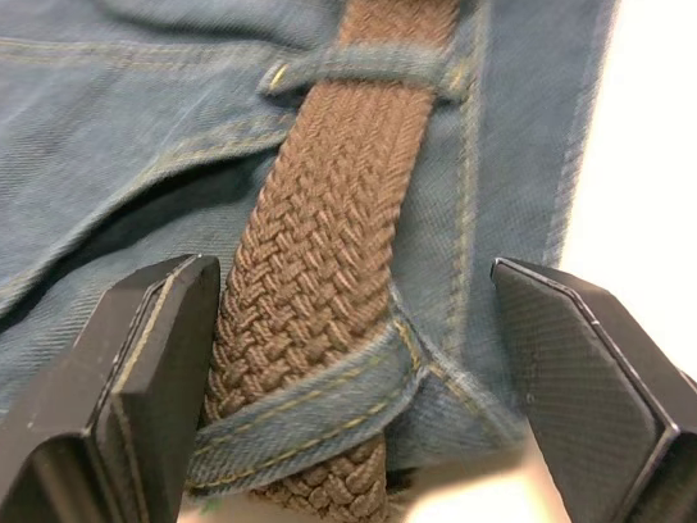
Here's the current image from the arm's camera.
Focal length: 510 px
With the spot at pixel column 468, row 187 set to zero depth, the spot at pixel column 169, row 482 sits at -47 mm.
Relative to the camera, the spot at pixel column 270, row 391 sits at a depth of 82 mm.
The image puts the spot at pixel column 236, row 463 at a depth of 82 mm.
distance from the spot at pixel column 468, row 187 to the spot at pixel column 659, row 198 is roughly 45 mm
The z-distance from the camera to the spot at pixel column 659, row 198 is 118 mm.
